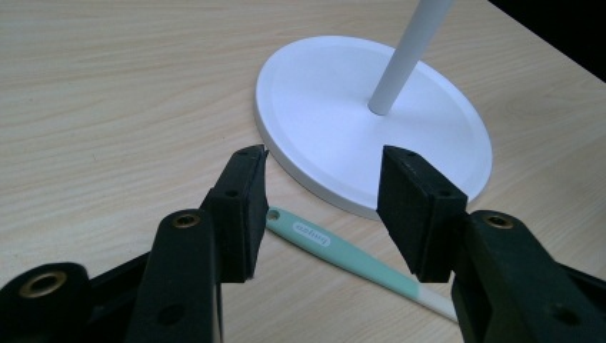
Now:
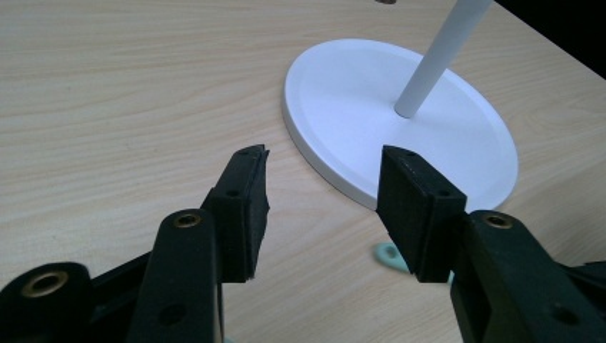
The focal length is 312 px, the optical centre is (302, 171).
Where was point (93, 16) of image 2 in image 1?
[56, 23]
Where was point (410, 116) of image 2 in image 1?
[385, 113]
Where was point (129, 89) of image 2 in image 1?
[95, 98]
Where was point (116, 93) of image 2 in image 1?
[81, 103]
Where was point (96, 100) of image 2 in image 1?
[60, 111]
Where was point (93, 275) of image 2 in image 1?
hidden
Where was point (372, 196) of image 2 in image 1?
[347, 197]
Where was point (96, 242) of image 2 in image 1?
[61, 258]
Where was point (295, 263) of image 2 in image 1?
[266, 269]
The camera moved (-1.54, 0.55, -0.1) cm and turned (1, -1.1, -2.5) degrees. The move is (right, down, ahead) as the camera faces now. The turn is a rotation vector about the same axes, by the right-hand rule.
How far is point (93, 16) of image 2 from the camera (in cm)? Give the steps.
Match in image 1: (56, 23)
Lens distortion: small
Without the rotation = (56, 23) rotated by (-1, 1.1, 2.5) degrees = (74, 22)
Shift in x = 74 - 93 = -19 px
Pixels from centre = 74 - 302 = -228 px
Depth = (focal length × move right - pixels from centre × move ahead) / shift = (312 × (-1.54) - (-228) × (-0.1)) / (-19) = (-480.48 - 22.8) / (-19) = -503.28 / (-19) = 26.5 cm
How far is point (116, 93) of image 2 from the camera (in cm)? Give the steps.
Match in image 1: (81, 103)
Lens distortion: small
Without the rotation = (81, 103) rotated by (-1, 1.1, 2.5) degrees = (94, 100)
Shift in x = 94 - 116 = -22 px
Pixels from centre = 94 - 302 = -208 px
Depth = (focal length × move right - pixels from centre × move ahead) / shift = (312 × (-1.54) - (-208) × (-0.1)) / (-22) = (-480.48 - 20.8) / (-22) = -501.28 / (-22) = 22.8 cm
